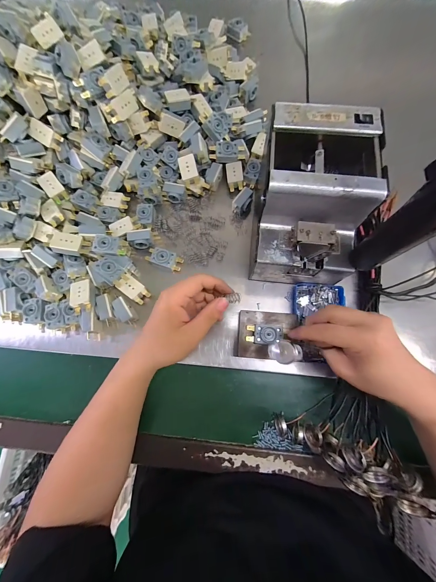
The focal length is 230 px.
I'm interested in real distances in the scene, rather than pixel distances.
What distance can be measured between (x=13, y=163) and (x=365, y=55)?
68.7cm

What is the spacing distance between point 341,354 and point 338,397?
0.300 ft

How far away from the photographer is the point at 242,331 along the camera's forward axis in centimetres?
32.0

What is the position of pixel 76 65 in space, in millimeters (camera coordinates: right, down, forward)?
(-203, -324, 334)

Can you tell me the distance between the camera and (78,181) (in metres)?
0.386

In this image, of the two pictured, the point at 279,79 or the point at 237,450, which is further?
the point at 279,79

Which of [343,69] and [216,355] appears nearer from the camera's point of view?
[216,355]

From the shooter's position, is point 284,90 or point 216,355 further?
point 284,90

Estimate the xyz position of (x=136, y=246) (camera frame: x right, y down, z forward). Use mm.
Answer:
(-132, -72, 377)

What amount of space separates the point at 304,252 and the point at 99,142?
365mm

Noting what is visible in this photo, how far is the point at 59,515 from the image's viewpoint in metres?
0.250

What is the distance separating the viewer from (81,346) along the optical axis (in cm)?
35.1

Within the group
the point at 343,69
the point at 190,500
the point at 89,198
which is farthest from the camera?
the point at 343,69

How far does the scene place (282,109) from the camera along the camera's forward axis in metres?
0.268

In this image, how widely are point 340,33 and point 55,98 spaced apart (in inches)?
22.13

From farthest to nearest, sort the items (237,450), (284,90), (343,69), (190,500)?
(343,69) > (284,90) > (237,450) > (190,500)

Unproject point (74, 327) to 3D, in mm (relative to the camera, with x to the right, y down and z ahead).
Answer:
(-217, 54, 350)

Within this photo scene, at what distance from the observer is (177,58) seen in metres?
0.415

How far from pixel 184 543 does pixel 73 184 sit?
1.685 feet

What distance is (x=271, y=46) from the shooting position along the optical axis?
482mm

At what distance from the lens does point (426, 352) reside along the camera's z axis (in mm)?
344

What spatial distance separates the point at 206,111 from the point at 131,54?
150mm

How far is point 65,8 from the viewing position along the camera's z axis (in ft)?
1.122
